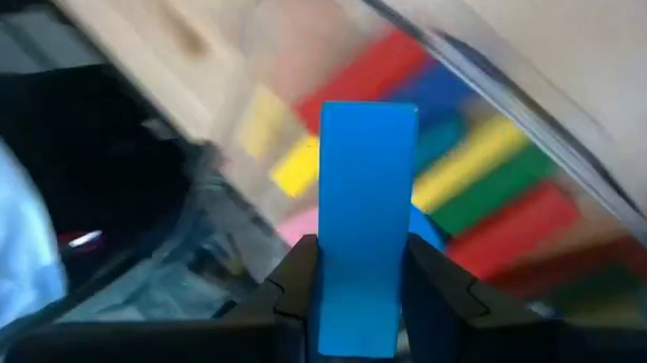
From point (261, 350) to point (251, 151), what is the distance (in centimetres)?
25.8

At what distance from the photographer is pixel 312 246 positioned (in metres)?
0.094

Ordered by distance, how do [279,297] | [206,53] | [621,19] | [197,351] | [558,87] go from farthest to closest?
[206,53] → [558,87] → [621,19] → [279,297] → [197,351]

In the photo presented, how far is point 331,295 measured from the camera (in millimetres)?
95

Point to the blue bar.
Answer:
(367, 207)

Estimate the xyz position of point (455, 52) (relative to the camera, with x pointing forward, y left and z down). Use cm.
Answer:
(17.6, -6.7, -6.5)

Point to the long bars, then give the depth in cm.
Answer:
[486, 195], 18.6 cm

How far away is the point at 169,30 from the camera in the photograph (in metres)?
0.262

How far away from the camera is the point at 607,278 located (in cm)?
18.2

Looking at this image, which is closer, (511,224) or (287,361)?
(287,361)

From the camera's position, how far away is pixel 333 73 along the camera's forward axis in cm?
21.6

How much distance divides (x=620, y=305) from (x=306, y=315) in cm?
19.5

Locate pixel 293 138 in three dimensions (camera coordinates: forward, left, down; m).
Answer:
(0.259, 0.022, -0.032)

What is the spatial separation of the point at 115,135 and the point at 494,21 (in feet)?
1.104

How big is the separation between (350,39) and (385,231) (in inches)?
5.64

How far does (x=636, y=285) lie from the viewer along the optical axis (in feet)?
0.568

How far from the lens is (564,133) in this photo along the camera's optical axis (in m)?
0.171

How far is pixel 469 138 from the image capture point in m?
0.179

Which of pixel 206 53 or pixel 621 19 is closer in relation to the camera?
pixel 621 19
